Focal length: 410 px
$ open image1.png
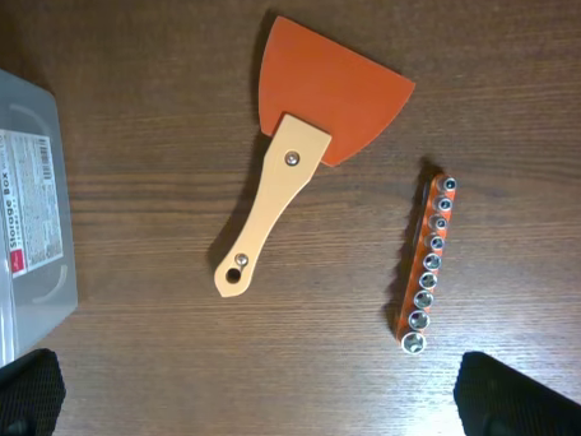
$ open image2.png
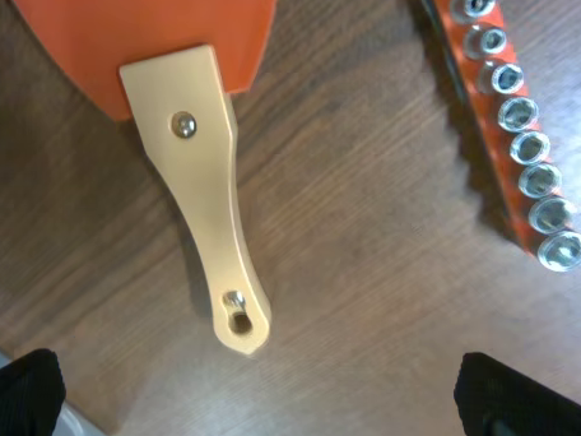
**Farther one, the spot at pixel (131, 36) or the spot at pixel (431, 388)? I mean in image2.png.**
The spot at pixel (431, 388) lies farther out.

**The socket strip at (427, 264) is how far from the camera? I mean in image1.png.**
The depth is 281 millimetres.

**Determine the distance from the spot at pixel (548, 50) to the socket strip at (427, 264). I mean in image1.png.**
Straight line: 160 millimetres.

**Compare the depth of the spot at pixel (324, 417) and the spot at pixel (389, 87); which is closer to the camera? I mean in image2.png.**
The spot at pixel (389, 87) is closer.

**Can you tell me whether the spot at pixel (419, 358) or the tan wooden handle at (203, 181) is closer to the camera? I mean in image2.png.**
The tan wooden handle at (203, 181), by the look of it.

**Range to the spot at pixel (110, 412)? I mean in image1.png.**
It's 311 millimetres away.

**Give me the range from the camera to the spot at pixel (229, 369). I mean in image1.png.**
I'd estimate 307 millimetres.

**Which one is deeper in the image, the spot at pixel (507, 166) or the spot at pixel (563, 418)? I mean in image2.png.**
I'd go with the spot at pixel (507, 166).

